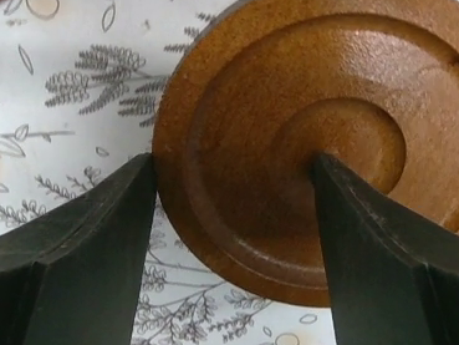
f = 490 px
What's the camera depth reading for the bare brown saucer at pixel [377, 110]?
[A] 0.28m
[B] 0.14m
B
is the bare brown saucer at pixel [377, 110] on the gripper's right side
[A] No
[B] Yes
B
